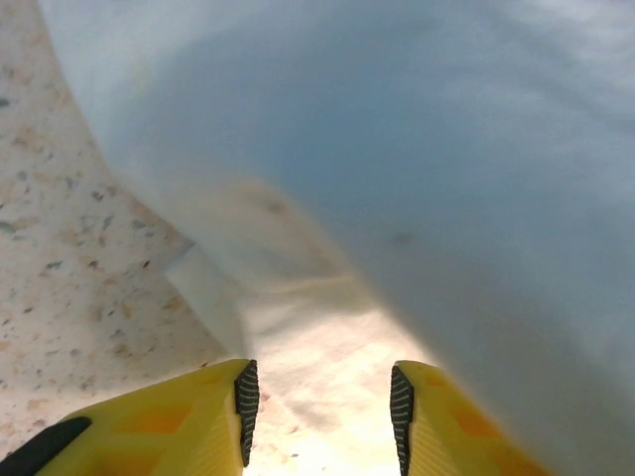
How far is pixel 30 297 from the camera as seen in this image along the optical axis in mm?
87

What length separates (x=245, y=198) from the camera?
0.316 feet

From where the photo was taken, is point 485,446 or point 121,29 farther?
point 121,29

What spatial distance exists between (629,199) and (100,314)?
15.9 centimetres

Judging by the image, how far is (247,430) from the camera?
8.2 cm

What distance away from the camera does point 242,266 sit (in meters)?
0.099

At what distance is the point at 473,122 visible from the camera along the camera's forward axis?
0.362 ft

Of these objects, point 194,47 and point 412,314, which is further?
point 412,314

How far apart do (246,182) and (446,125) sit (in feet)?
0.191

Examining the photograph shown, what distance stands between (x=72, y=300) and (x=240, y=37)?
75 mm

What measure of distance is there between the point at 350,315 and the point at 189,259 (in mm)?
47

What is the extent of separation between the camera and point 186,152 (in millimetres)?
92

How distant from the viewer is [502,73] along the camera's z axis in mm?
112

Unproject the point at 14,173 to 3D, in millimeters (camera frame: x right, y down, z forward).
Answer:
(-66, -14, 83)

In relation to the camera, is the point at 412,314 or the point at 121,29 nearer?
the point at 121,29

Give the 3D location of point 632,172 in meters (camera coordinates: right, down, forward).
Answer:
(0.102, -0.021, 0.124)

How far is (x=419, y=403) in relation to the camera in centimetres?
6.9
